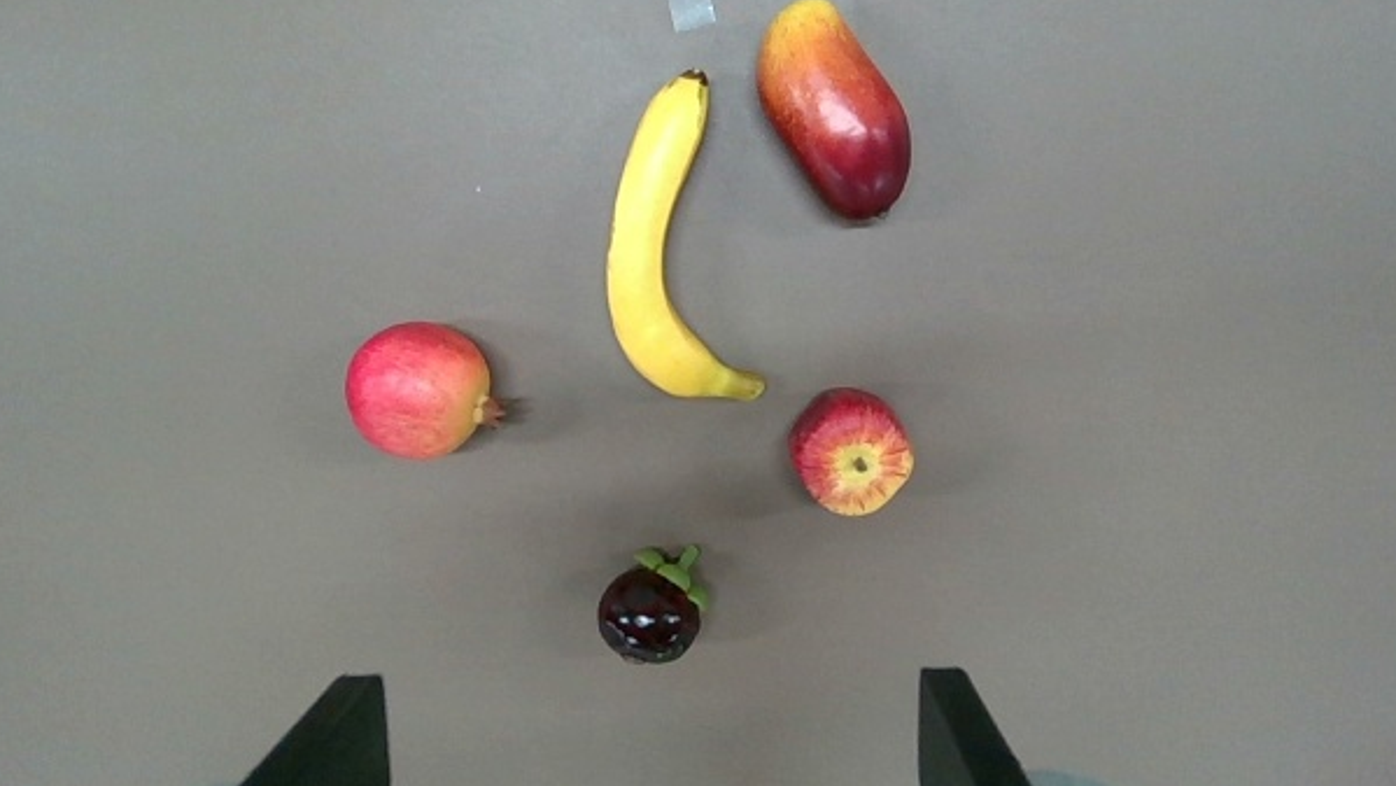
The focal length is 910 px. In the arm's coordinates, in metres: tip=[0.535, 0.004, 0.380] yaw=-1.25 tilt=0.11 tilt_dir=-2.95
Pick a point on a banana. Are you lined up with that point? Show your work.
Banana: at (646, 246)
Going straight down, the gripper lands at: (707, 328)
Offset right in the picture ≈ -0.031 m
Offset up in the picture ≈ 0.052 m
Picture right, in the arm's axes = (cos(yaw), sin(yaw)) = (cos(-1.25), sin(-1.25)) = (0.315, -0.949)
Picture up, in the arm's axes = (-sin(yaw), cos(yaw)) = (0.949, 0.315)
Move = offset right · picture right + offset up · picture up = -0.031 · (0.315, -0.949) + 0.052 · (0.949, 0.315) = (0.040, 0.046) m
Goal = tip + move = (0.535, 0.004) + (0.040, 0.046) = (0.575, 0.050) m
Length of the move = √(0.040² + 0.046²) = 0.061 m
Lined up (within 0.02 m)? 0.061 ≥ 0.02, so no
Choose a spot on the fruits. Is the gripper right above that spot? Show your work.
Fruits: at (649, 614)
Going straight down, the gripper lands at: (707, 328)
Offset right in the picture ≈ -0.036 m
Offset up in the picture ≈ -0.159 m
Picture right, in the arm's axes = (cos(yaw), sin(yaw)) = (cos(-1.25), sin(-1.25)) = (0.315, -0.949)
Picture up, in the arm's axes = (-sin(yaw), cos(yaw)) = (0.949, 0.315)
Move = offset right · picture right + offset up · picture up = -0.036 · (0.315, -0.949) + (-0.159) · (0.949, 0.315) = (-0.162, -0.016) m
Goal = tip + move = (0.535, 0.004) + (-0.162, -0.016) = (0.373, -0.012) m
Length of the move = √((-0.162)² + (-0.016)²) = 0.163 m
Lined up (within 0.02 m)? 0.163 ≥ 0.02, so no
